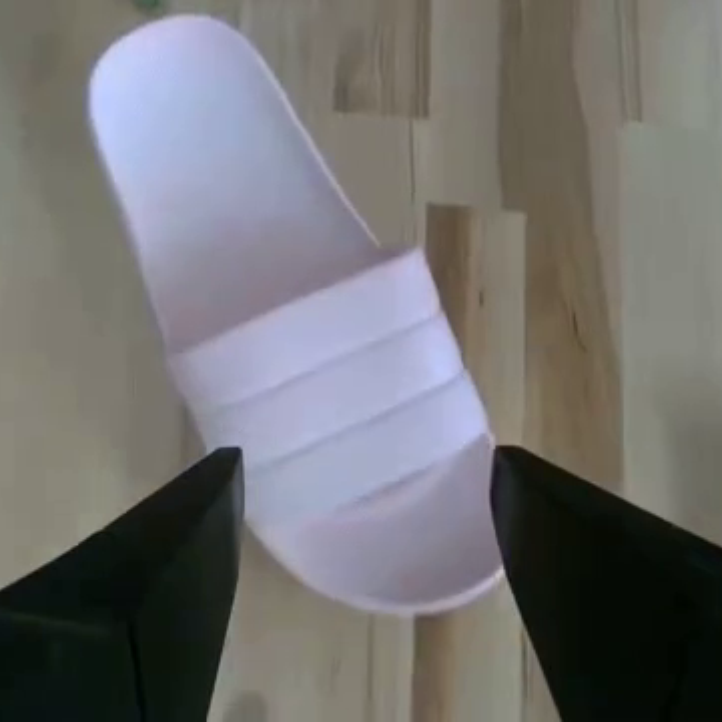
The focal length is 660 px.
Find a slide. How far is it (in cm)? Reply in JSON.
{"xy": [293, 382], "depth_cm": 21.5}
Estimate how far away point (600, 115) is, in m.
0.30
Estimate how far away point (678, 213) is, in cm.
29.4
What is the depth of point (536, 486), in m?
0.09
